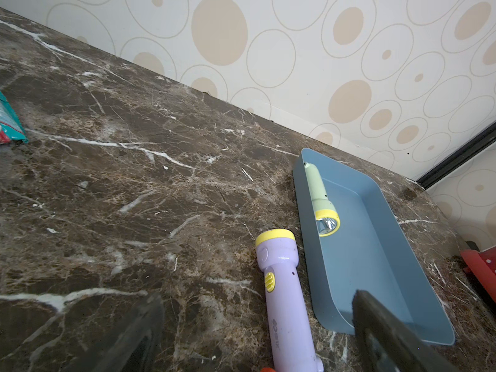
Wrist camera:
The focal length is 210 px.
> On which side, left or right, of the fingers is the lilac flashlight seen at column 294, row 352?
Right.
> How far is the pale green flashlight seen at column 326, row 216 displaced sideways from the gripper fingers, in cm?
9.4 cm right.
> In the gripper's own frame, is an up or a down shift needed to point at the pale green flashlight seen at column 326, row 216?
Down.
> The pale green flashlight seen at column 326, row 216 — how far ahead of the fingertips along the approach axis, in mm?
172 mm.
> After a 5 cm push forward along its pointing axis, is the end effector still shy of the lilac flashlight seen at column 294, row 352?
No.
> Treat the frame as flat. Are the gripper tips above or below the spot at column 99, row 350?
Above.
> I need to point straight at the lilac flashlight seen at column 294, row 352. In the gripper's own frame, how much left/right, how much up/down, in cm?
3.0 cm right / 10.1 cm down.
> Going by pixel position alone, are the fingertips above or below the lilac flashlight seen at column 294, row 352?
Above.
